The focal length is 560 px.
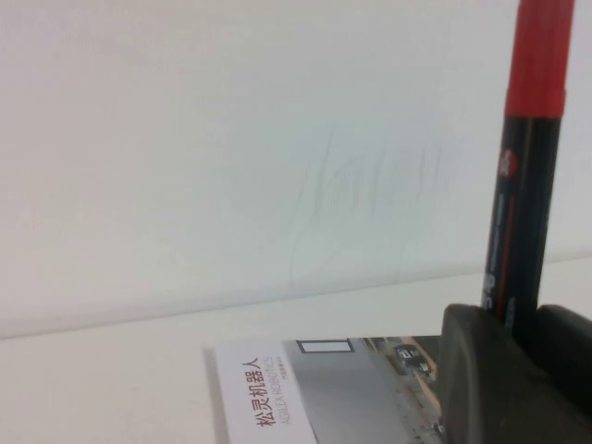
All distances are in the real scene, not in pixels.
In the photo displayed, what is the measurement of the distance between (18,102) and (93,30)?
0.065 metres

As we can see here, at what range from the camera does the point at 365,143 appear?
465 millimetres

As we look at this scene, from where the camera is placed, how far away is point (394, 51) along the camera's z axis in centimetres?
43.8

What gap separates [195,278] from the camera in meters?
0.454

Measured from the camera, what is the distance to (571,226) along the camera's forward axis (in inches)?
25.38

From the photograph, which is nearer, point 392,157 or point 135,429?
point 135,429

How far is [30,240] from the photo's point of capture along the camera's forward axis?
1.275 feet

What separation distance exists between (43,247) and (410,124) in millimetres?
303

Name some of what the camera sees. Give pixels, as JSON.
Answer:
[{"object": "pen", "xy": [522, 204]}]

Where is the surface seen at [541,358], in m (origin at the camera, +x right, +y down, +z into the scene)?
(0.044, 0.023, 0.098)

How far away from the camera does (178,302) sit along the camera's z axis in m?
0.457

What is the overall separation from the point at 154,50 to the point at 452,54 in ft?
0.794

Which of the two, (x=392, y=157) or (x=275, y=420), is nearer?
(x=275, y=420)

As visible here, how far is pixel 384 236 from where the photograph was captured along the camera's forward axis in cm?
51.8

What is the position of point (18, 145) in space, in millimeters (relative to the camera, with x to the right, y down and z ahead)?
(-173, -53, 362)

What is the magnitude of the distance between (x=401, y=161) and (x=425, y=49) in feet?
0.307

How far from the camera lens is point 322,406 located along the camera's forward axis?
1.208 ft
